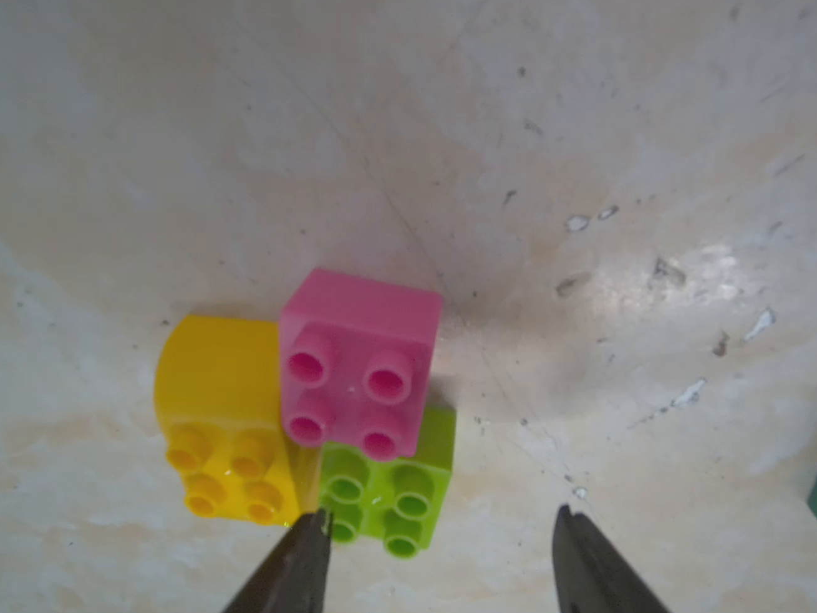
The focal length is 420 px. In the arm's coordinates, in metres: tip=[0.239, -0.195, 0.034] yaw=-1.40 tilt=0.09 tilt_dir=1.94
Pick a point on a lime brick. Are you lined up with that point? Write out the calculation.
Lime brick: at (383, 487)
Spot straight below the gripper: (433, 510)
Offset right in the picture ≈ -0.013 m
Offset up in the picture ≈ 0.002 m
Picture right, in the arm's axes = (cos(yaw), sin(yaw)) = (cos(-1.40), sin(-1.40)) = (0.170, -0.985)
Picture up, in the arm's axes = (-sin(yaw), cos(yaw)) = (0.985, 0.170)
Move = offset right × picture right + offset up × picture up = -0.013 × (0.170, -0.985) + 0.002 × (0.985, 0.170) = (0.000, 0.013) m
New position = tip + move = (0.239, -0.195) + (0.000, 0.013) = (0.239, -0.182) m
Length of the move = √(0.000² + 0.013²) = 0.013 m
Lined up (within 0.02 m)? 0.013 < 0.02, so yes
